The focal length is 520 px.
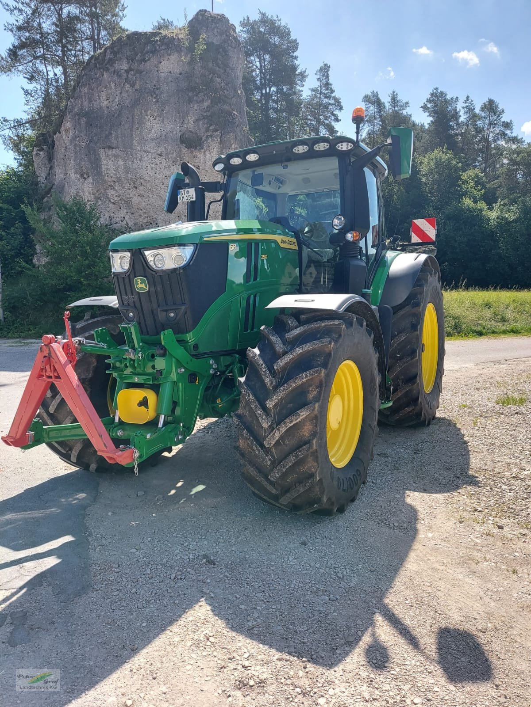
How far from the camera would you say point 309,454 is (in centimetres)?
300

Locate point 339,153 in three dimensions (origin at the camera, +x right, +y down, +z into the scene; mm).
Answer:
(624, -1695, 4371)

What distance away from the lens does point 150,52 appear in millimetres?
19141

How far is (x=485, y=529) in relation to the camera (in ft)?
10.8

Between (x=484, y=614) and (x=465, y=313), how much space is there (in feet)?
43.7

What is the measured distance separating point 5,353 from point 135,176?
9833mm

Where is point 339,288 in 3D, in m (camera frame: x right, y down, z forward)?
(0.63, -0.55, 4.38)

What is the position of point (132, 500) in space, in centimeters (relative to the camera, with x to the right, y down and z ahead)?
(-96, 107, 374)

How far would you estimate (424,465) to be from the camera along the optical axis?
14.5 ft

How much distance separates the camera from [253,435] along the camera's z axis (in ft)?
10.1

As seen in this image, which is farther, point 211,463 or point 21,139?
point 21,139

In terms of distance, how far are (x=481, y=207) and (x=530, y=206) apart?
2860mm

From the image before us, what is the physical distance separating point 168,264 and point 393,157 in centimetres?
215

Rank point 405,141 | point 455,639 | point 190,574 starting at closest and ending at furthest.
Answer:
point 455,639 < point 190,574 < point 405,141

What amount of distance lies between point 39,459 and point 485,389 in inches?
216

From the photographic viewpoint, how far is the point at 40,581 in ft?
8.91

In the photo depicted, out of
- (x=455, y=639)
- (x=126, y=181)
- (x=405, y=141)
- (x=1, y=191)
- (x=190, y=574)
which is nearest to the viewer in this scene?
(x=455, y=639)

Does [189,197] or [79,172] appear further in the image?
[79,172]

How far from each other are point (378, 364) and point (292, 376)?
1546 millimetres

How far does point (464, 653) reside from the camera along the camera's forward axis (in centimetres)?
220

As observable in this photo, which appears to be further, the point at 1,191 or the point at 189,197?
the point at 1,191

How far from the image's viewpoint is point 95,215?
15.9 meters

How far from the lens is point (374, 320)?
409 centimetres
